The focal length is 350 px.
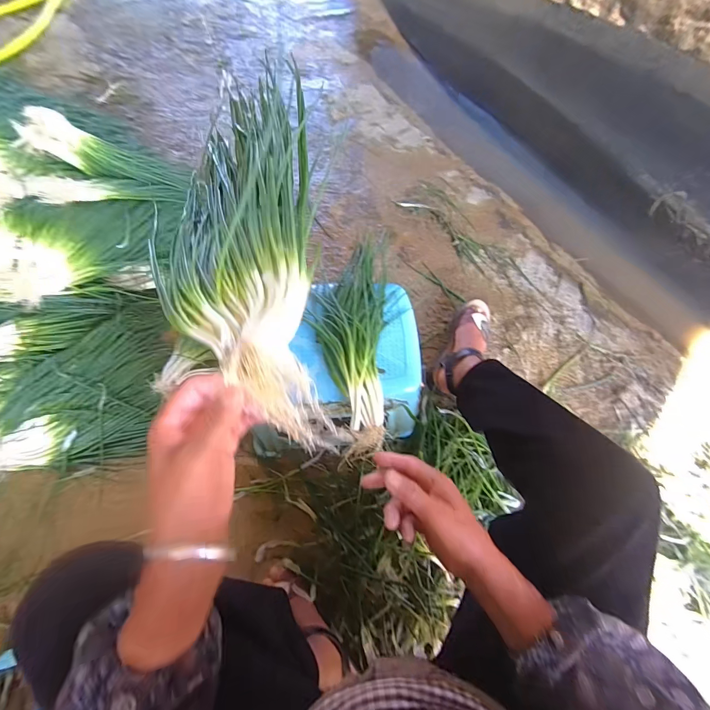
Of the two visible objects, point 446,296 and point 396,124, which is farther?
point 396,124

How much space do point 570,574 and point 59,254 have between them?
102.5 centimetres

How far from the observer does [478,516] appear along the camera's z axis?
0.649m

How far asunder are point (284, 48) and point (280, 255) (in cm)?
176.0

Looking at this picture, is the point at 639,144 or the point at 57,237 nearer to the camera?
the point at 57,237

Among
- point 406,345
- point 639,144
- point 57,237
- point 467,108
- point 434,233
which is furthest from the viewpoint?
point 467,108

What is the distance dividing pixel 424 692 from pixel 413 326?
1.449ft

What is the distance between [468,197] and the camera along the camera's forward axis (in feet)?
3.713

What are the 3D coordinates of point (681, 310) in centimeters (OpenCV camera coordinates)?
(94.2, -12.9, 102.3)

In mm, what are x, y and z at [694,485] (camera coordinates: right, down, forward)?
(694, 266, 725)

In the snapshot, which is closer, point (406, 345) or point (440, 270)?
point (406, 345)

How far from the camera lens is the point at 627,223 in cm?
119.2

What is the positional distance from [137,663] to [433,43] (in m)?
2.173

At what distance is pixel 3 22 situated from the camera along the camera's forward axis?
5.240ft

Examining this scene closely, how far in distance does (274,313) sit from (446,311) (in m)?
0.683

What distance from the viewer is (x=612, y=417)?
30.64 inches

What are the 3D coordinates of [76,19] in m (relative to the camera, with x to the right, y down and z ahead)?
(-1.261, -1.519, 1.605)

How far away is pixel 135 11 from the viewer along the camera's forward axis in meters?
1.644

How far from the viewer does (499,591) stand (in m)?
0.318

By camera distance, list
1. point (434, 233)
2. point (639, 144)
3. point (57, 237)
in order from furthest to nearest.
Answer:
point (639, 144) → point (434, 233) → point (57, 237)

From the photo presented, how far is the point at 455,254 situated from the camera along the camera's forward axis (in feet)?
3.263

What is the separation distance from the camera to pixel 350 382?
505 millimetres

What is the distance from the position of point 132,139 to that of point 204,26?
844 mm
